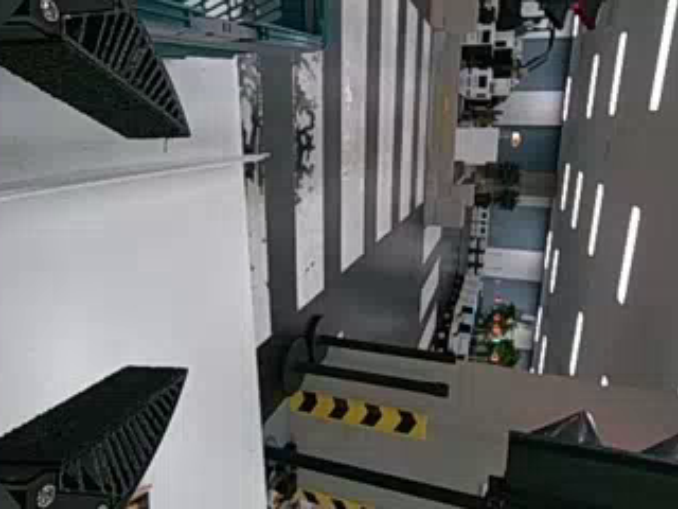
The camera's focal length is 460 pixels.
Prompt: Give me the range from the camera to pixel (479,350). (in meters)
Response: 10.102 meters

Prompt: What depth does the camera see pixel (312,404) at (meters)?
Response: 2.619 meters

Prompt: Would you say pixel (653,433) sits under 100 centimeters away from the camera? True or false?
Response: false

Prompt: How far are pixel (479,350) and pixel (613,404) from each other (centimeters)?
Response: 779.1 centimeters

